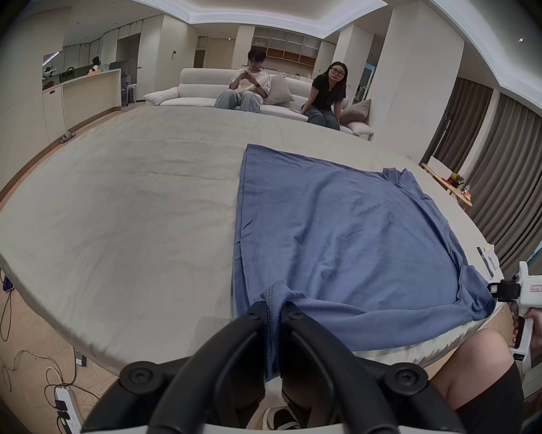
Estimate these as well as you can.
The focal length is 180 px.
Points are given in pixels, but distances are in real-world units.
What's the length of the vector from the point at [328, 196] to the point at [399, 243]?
172 mm
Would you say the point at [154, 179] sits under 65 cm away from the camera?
Yes
